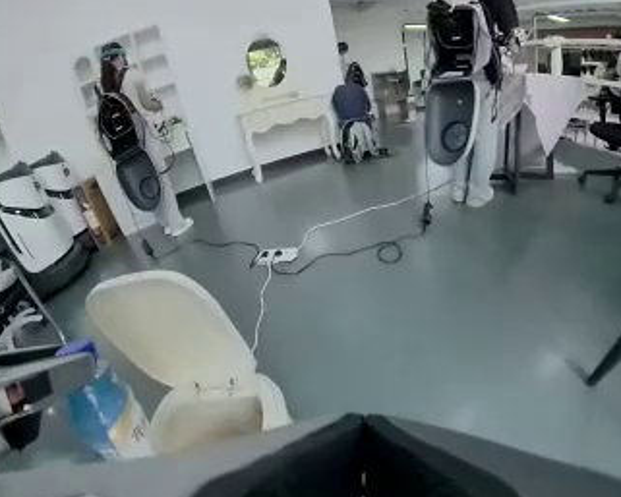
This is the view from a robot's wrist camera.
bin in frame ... Yes
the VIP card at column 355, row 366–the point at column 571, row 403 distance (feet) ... Not found
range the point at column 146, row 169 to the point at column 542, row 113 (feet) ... 8.6
